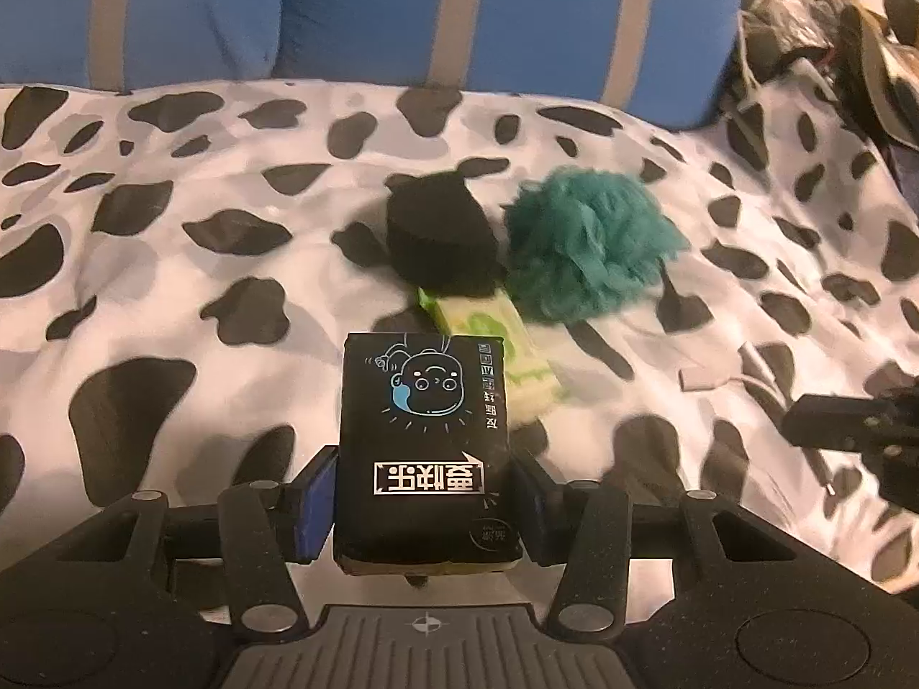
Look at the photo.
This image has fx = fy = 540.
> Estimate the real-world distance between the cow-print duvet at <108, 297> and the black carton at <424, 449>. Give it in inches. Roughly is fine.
10 in.
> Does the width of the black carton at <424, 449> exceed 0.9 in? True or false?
True.
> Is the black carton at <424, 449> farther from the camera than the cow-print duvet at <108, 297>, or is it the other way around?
The cow-print duvet.
